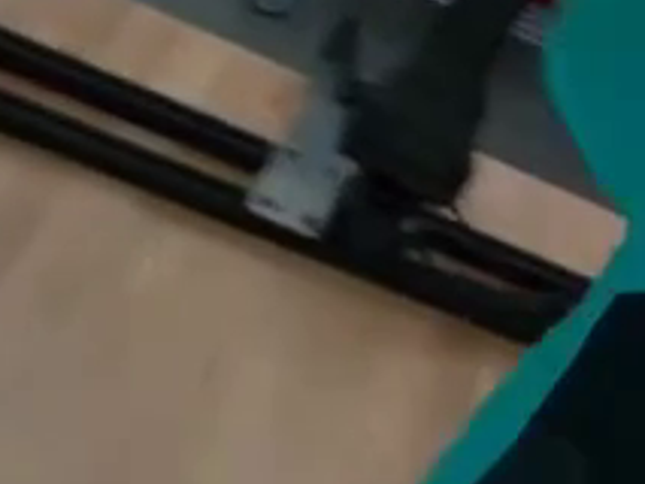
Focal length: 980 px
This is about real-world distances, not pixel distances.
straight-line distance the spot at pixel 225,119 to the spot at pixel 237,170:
5.6 cm
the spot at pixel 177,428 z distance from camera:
61.4 cm
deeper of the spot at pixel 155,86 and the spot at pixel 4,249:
the spot at pixel 155,86
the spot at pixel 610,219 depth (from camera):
83.0 cm
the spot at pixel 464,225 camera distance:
75.4 cm
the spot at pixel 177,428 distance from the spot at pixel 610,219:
41.2 cm
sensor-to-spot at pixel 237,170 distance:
74.0 cm
